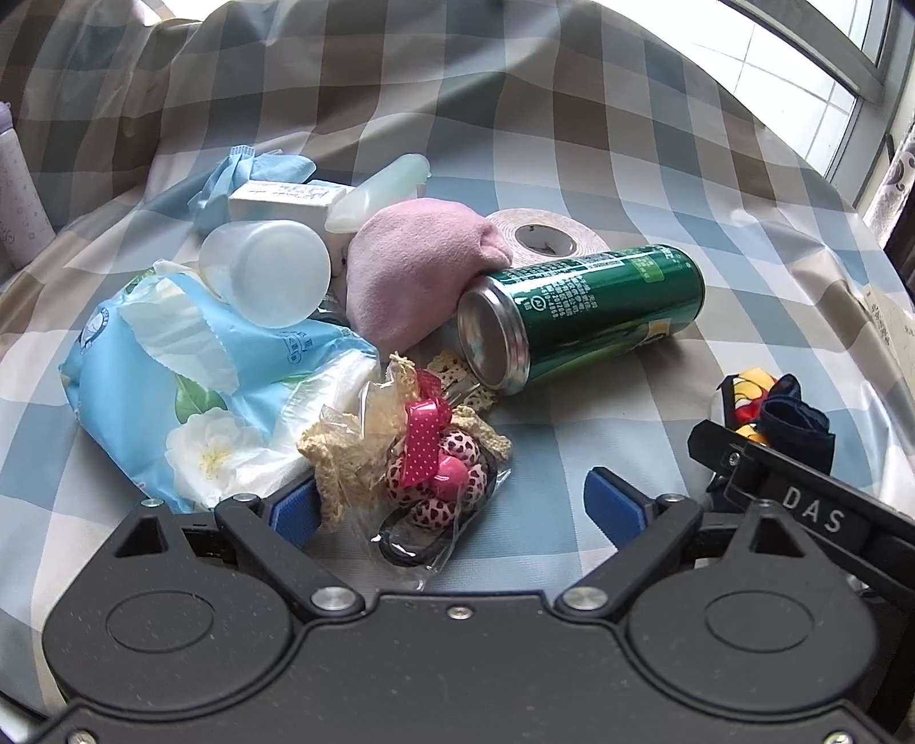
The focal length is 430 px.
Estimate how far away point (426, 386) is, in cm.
15.7
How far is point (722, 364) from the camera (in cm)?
23.4
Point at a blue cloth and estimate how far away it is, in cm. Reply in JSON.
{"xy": [243, 166], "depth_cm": 25.6}
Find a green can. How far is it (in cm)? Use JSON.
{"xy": [529, 321], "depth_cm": 16.7}
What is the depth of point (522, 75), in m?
0.340
